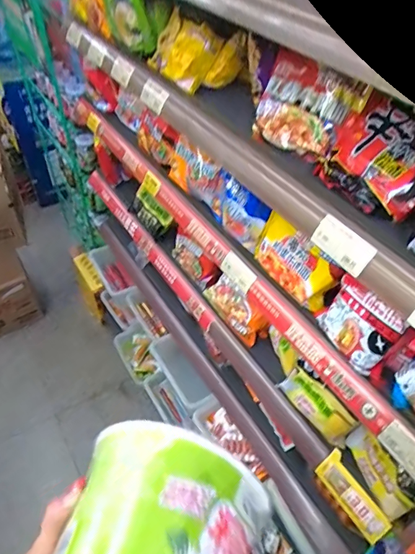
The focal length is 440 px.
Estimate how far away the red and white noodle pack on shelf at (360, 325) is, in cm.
56.8
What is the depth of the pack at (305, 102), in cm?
59.2
